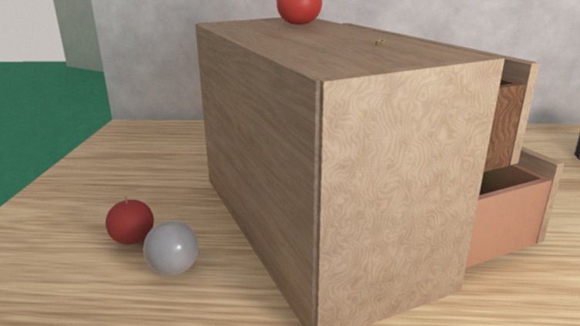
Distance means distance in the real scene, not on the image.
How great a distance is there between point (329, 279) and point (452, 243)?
151 millimetres

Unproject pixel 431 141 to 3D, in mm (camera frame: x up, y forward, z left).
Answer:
(20, 415, -131)

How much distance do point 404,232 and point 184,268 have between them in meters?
0.263

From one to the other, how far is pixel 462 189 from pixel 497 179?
192mm

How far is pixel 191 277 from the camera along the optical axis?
21.66 inches

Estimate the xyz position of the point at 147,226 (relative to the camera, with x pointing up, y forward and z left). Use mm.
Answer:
(-86, 599, 193)

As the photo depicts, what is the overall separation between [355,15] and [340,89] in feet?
2.302

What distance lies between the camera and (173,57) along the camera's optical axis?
1.052 meters

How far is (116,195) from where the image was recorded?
2.436ft

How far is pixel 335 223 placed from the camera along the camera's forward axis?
404mm

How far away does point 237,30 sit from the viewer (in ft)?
1.991

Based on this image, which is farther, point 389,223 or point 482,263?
point 482,263

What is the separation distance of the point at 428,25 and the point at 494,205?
23.25 inches

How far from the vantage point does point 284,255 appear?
1.601 feet

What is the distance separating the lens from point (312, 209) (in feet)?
1.303

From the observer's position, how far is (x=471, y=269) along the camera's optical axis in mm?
564

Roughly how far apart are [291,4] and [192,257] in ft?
1.194

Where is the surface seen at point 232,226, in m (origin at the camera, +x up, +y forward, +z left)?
(-0.093, 0.655, 0.085)

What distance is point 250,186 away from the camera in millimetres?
562
